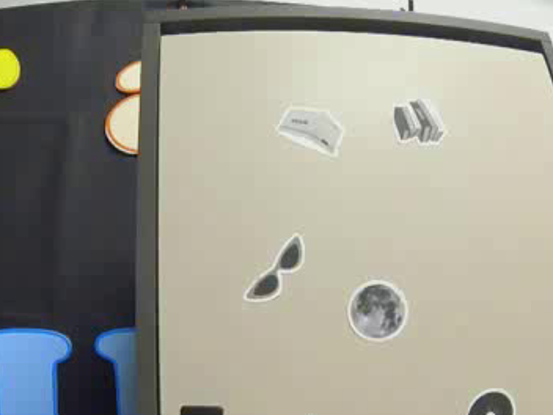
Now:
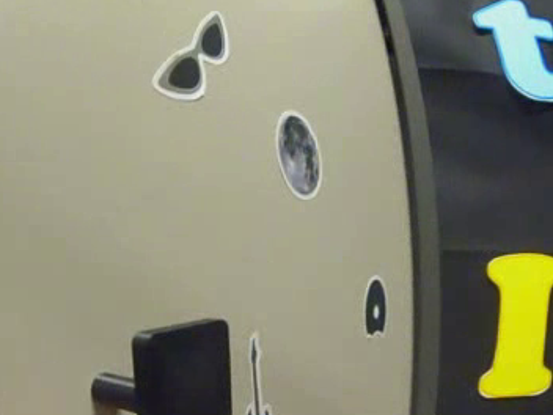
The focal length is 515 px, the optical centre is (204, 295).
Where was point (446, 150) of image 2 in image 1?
hidden
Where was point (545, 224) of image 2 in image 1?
hidden
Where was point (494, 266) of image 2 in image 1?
hidden
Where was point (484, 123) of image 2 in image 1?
hidden
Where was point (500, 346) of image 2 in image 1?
hidden
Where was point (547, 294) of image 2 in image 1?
hidden
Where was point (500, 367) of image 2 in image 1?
out of view
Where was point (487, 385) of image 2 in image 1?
out of view
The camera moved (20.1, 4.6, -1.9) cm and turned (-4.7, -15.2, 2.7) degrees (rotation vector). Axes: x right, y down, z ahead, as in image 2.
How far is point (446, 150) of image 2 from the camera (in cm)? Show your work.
Same point in image 1: hidden, so can't triangulate
Estimated depth ≈ 84.7 cm
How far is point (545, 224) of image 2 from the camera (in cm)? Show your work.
Same point in image 1: hidden, so can't triangulate
Estimated depth ≈ 81.5 cm
